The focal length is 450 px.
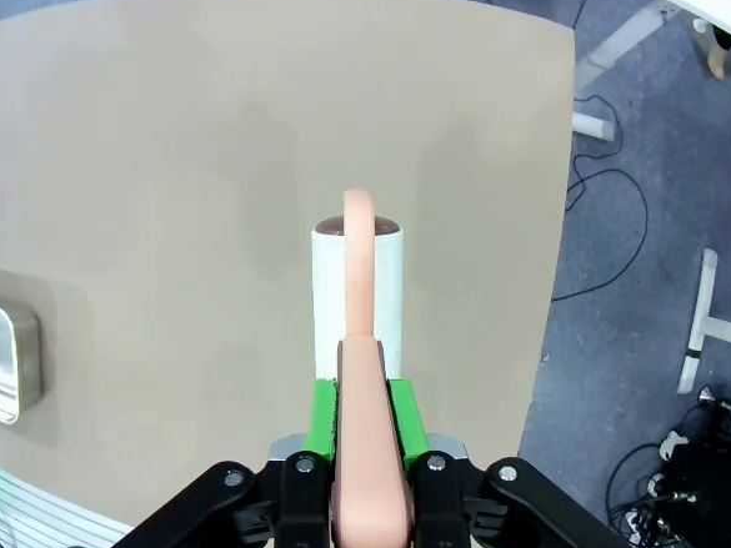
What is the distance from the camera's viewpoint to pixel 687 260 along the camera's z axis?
125.1 cm

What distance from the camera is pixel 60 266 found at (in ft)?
1.327

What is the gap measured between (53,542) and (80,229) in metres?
0.644

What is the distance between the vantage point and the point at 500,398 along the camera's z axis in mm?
395

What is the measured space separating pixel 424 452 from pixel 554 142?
355 mm

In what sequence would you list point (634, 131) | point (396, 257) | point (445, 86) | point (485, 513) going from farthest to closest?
point (634, 131) → point (445, 86) → point (396, 257) → point (485, 513)

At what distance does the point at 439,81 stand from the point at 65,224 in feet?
1.311

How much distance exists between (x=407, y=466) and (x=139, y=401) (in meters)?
0.392

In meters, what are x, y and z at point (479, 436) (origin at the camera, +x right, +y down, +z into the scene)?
(0.107, 0.152, 0.398)

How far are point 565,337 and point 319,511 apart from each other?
4.432 feet

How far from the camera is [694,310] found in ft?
4.126

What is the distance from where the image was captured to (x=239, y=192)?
1.290ft

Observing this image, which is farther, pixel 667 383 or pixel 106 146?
pixel 667 383

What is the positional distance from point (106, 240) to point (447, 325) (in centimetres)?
34.0

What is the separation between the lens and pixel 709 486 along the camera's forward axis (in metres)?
0.992

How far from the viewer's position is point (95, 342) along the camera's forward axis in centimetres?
40.7

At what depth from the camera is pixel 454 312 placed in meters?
0.392

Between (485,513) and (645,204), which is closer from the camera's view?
(485,513)

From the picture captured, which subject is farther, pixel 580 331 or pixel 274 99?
pixel 580 331

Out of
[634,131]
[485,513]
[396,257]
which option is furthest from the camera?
[634,131]

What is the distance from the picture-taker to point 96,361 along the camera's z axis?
40.8 cm

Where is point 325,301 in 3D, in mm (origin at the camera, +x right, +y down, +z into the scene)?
(-17, 12, 192)

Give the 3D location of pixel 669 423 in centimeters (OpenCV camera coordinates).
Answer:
(106.7, 52.1, 127.8)
